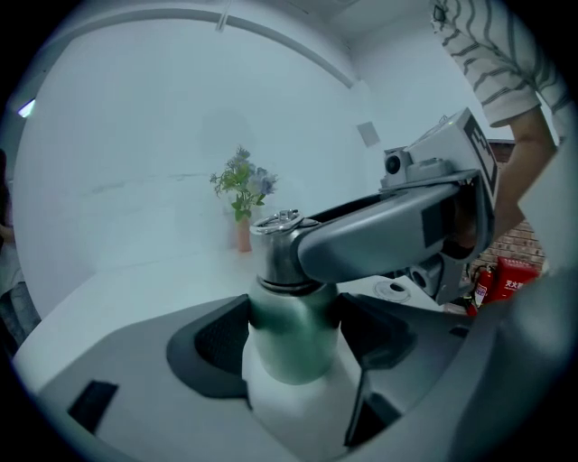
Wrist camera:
Query: Can you see the bottle? Format: JSON
Result: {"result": true}
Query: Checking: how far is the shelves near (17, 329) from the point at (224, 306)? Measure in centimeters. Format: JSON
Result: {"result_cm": null}
Query: Let me know the depth of the point at (188, 157). Measure in centimeters. Format: JSON
Result: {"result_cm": 39}
